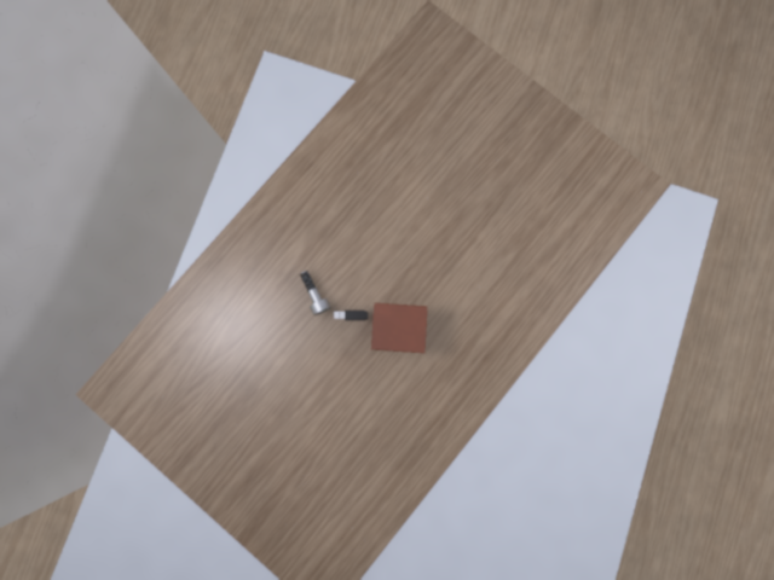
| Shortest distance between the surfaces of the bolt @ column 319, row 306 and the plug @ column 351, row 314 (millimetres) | 6 millimeters |
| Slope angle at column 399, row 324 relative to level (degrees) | 0° |
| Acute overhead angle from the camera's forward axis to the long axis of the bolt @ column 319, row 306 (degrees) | 27° |
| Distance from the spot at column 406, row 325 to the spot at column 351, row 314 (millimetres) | 83 millimeters |
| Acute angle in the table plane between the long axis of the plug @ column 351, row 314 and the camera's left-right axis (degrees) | 1° |
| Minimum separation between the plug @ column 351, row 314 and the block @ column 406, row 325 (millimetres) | 8 millimeters |
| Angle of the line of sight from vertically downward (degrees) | 6° |
